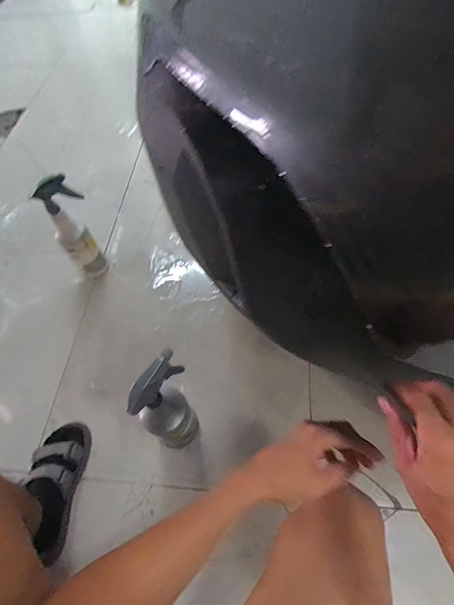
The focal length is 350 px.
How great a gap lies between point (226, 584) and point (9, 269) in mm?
1020

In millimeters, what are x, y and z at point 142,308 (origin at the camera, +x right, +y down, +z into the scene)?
(-230, 17, 951)

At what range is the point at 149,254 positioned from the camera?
40.95 inches

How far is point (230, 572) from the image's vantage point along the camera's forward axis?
2.083ft

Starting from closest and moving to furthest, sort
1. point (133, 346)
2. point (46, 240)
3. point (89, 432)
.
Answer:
1. point (89, 432)
2. point (133, 346)
3. point (46, 240)

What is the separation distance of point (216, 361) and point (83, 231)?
0.480 metres

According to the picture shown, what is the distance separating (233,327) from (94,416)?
1.305ft

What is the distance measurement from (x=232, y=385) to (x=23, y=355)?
758 millimetres

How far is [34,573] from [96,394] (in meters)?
0.551

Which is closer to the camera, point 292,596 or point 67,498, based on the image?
point 292,596

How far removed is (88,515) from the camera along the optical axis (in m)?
0.720

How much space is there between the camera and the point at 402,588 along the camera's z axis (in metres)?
0.597

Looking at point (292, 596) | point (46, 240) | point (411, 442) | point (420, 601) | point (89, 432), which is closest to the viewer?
point (411, 442)

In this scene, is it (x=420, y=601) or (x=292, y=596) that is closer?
(x=292, y=596)

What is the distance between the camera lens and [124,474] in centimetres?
75.5

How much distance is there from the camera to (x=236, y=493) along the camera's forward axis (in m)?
0.326

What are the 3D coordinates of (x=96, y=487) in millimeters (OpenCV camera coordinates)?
(-283, 400, 751)

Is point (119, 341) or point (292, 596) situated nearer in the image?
point (292, 596)

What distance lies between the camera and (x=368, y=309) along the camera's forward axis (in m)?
0.436

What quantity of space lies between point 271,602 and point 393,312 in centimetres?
36.8

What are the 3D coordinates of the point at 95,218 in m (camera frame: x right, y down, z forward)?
(-0.411, -0.262, 1.089)

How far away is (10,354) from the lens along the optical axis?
1138 millimetres

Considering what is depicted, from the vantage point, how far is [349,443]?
35.2cm
